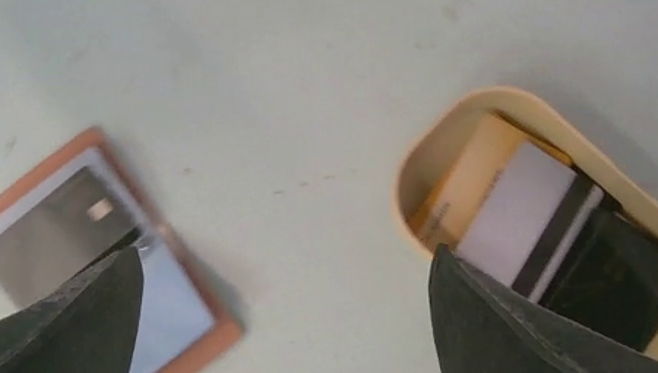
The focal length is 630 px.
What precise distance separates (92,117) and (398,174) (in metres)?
0.193

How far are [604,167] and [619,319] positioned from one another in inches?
3.20

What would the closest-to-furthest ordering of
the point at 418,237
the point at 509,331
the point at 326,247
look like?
the point at 509,331 < the point at 418,237 < the point at 326,247

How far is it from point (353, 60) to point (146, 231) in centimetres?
16.1

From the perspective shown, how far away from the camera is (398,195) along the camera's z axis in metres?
0.343

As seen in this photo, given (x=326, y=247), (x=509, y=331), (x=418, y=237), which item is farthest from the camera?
(x=326, y=247)

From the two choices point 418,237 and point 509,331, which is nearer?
point 509,331

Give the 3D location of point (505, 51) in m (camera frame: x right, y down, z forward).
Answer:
(0.105, -0.081, 0.386)

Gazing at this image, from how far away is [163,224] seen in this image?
1.230 feet

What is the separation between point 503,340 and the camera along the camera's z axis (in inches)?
4.00

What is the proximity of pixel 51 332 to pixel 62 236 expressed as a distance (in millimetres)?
291

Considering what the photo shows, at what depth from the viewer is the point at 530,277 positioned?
346mm

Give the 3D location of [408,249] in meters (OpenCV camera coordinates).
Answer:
(0.046, 0.037, 0.370)

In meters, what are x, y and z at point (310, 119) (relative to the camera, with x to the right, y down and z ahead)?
(-0.012, -0.041, 0.383)

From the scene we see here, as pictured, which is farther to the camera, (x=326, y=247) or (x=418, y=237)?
(x=326, y=247)

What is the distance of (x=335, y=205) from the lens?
1.230 feet

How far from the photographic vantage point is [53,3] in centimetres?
39.7

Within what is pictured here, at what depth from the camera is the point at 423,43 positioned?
0.388 metres

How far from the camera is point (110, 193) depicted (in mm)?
362

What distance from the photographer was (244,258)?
0.371 metres

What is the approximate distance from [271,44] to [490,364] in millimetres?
312

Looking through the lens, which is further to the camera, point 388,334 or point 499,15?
point 499,15

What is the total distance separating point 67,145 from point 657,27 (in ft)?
1.193
